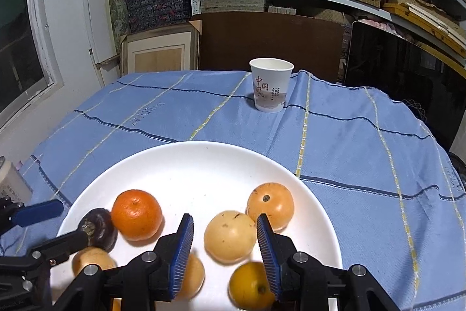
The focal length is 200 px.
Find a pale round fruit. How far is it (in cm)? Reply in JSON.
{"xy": [231, 234], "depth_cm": 14.1}
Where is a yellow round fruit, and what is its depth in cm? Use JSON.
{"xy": [249, 288], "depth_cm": 11.2}
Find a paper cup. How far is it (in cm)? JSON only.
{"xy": [270, 73], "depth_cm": 27.8}
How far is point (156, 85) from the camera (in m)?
0.454
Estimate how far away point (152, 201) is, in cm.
16.4
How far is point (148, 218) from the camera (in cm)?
15.5
